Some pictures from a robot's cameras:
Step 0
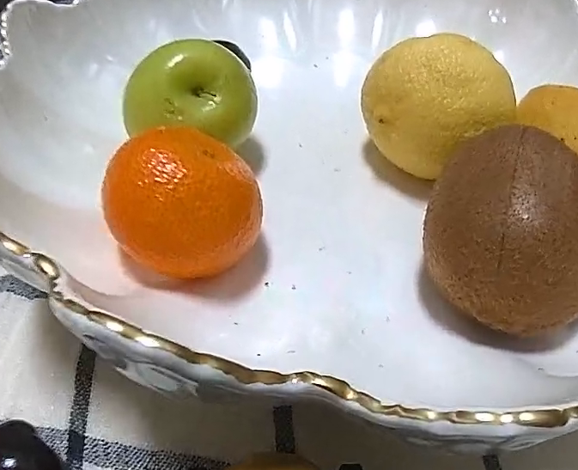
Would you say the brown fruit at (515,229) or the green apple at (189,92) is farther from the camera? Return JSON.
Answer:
{"value": "green apple"}
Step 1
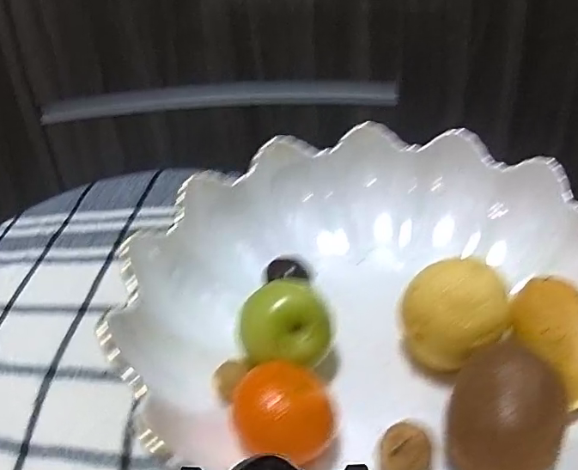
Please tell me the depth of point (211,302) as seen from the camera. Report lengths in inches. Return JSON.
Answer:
{"value_in": 11.8}
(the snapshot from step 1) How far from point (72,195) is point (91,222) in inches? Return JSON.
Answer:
{"value_in": 2.4}
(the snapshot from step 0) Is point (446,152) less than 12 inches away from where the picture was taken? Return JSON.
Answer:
{"value": true}
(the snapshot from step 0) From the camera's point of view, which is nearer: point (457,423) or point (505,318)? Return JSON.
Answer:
{"value": "point (457,423)"}
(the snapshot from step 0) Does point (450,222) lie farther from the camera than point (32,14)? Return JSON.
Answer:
{"value": false}
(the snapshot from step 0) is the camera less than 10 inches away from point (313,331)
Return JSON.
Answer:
{"value": true}
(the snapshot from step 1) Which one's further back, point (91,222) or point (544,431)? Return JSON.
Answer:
{"value": "point (91,222)"}
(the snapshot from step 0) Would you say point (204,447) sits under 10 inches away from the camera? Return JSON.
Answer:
{"value": true}
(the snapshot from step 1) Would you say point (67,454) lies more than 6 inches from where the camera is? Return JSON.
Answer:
{"value": true}
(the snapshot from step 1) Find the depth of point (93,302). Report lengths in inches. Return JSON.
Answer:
{"value_in": 13.5}
